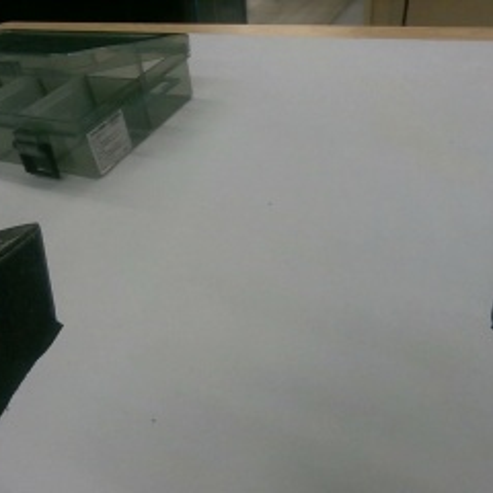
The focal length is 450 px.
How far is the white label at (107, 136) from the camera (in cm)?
30.7
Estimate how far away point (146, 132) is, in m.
0.327
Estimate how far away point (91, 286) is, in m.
0.217
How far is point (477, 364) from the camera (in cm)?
16.0
